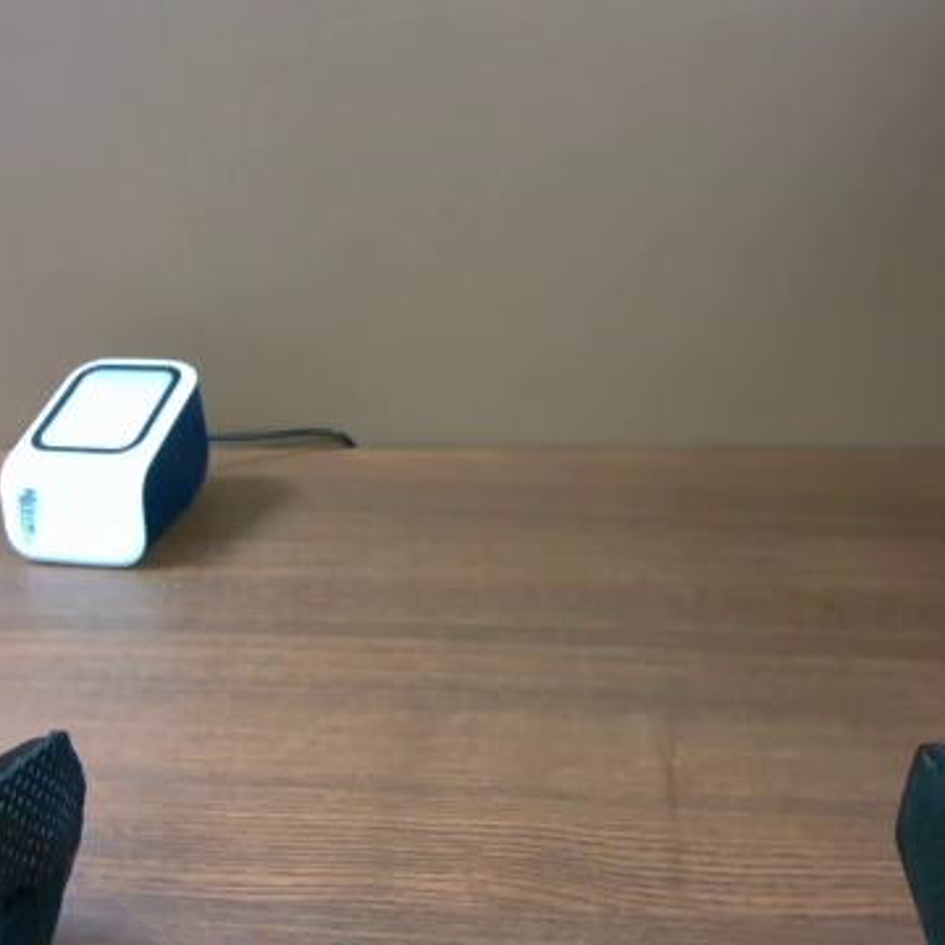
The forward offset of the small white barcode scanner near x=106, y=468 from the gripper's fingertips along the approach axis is 14.3 inches.
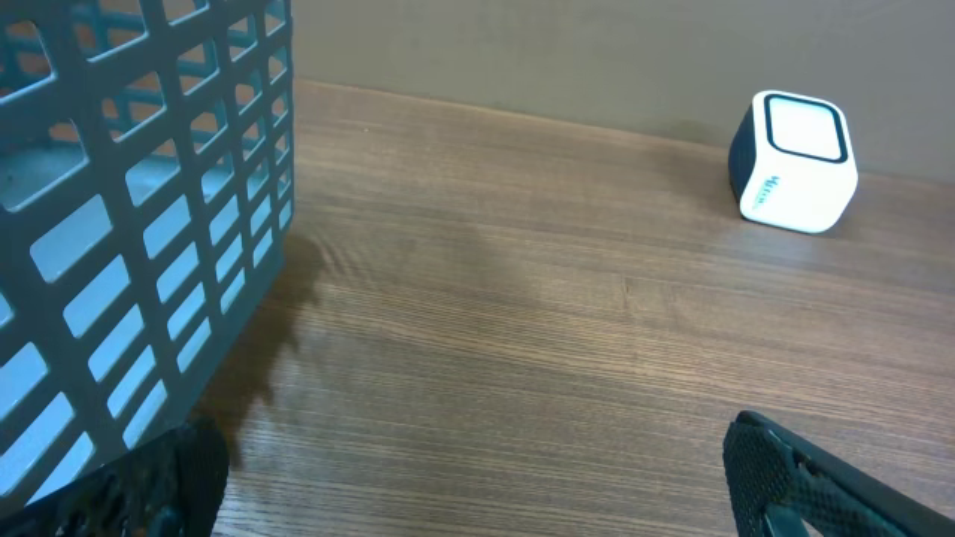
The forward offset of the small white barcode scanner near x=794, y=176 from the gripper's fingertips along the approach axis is 13.6 inches.
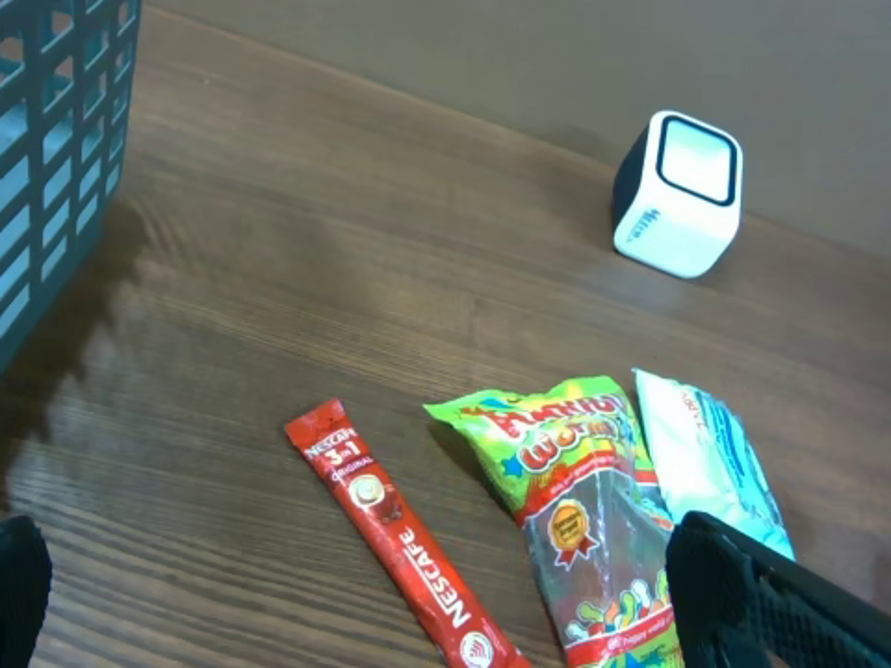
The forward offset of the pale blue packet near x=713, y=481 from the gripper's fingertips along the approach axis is 7.7 inches.
